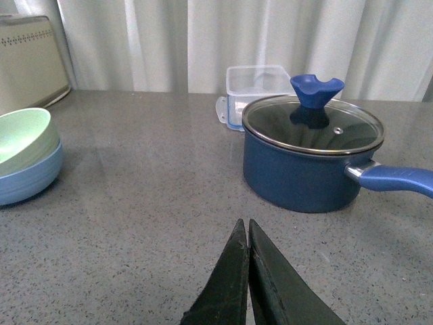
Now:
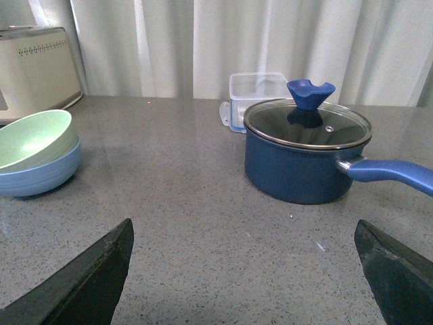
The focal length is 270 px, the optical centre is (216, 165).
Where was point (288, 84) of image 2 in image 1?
[292, 79]
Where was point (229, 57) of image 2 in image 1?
[225, 49]
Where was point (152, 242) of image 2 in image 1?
[140, 259]
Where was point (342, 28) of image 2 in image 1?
[346, 18]
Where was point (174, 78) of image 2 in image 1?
[168, 71]
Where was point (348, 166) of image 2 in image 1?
[359, 173]
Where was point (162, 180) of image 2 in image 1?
[153, 185]
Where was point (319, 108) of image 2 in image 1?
[326, 106]
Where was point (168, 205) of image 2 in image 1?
[159, 214]
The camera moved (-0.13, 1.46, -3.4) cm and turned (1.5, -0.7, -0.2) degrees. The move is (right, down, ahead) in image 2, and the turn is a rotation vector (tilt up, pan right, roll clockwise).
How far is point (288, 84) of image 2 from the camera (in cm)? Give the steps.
Same point in image 1: (292, 79)
Lens distortion: small
Corrected for the turn = (292, 79) rotated by (-1.5, 0.7, 0.2) degrees = (295, 87)
Parallax in x = 295 - 288 = 7 px, too small to triangulate
Depth ≈ 35.3 cm
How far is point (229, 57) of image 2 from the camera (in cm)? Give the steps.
Same point in image 1: (225, 49)
Lens distortion: small
Corrected for the turn = (225, 49) rotated by (-1.5, 0.7, 0.2) degrees = (229, 57)
Parallax in x = 229 - 229 = 0 px, too small to triangulate
Depth ≈ 68.6 cm
